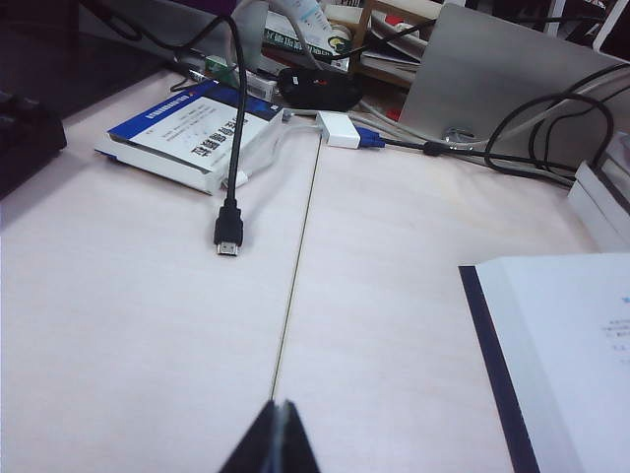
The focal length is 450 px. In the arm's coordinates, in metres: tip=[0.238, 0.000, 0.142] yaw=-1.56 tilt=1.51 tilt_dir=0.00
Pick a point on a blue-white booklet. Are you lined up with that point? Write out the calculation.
Blue-white booklet: pixel (192, 133)
Going straight down, the gripper lands: below the picture
Error right in the picture ≈ -0.095 m
Error up in the picture ≈ 0.325 m
Picture right, in the arm's axes = (cos(yaw), sin(yaw)) = (cos(-1.56), sin(-1.56)) = (0.011, -1.000)
Picture up, in the arm's axes = (-sin(yaw), cos(yaw)) = (1.000, 0.011)
Move = error right × picture right + error up × picture up = -0.095 × (0.011, -1.000) + 0.325 × (1.000, 0.011) = (0.324, 0.099) m
Target = tip + move = (0.238, 0.000) + (0.324, 0.099) = (0.562, 0.099) m
Distance to move = √(0.324² + 0.099²) = 0.339 m
Lined up (within 0.02 m)? 0.339 ≥ 0.02, so no
